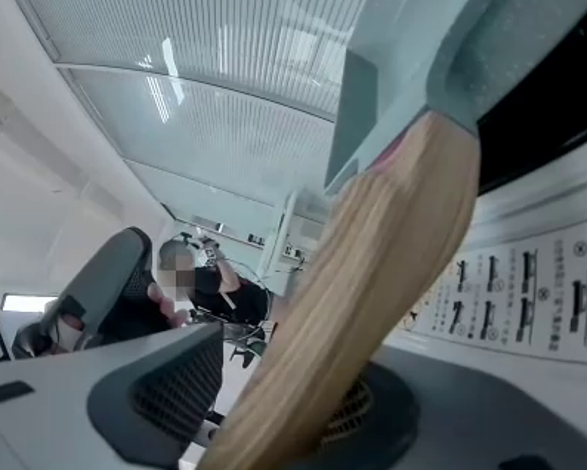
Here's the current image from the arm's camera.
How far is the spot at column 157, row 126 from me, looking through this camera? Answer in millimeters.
1108 millimeters
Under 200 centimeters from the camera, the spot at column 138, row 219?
no
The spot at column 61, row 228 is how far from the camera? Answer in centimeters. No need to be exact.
191 centimeters
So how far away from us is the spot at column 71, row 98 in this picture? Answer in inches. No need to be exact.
33 inches
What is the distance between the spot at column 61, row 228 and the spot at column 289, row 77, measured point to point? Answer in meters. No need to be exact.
3.14 meters
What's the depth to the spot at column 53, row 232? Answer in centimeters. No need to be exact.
180 centimeters
